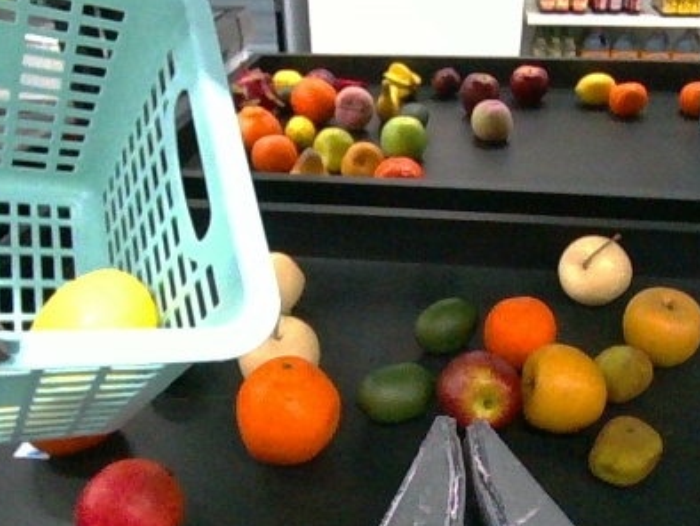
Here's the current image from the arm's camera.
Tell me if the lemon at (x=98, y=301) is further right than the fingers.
nope
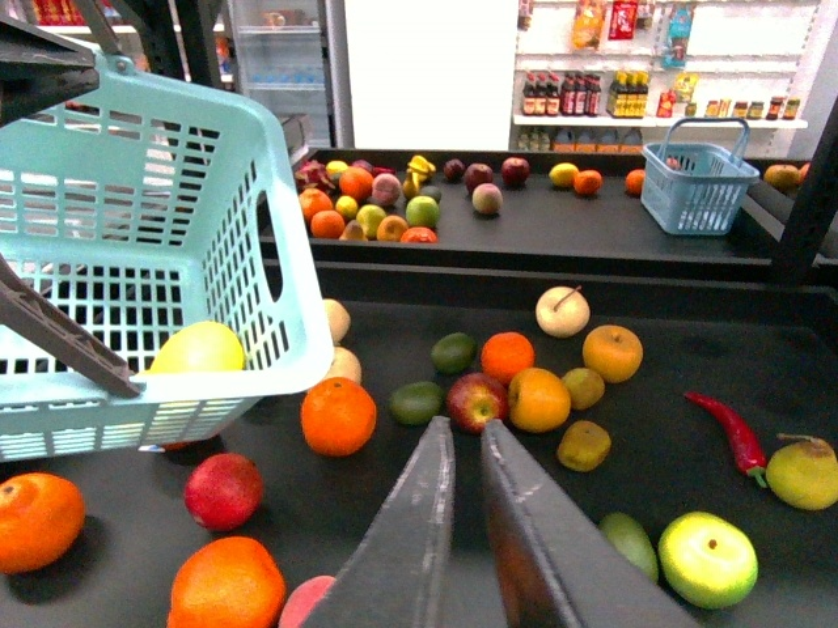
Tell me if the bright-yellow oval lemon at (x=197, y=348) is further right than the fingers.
nope
